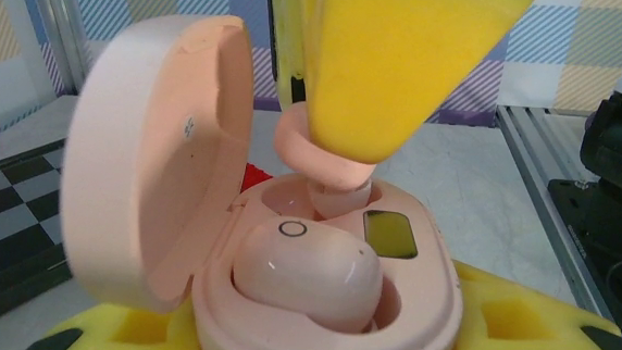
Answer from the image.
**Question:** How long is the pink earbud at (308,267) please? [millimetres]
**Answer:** About 22 millimetres

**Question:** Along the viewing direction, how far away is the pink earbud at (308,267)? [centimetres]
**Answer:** About 5.8 centimetres

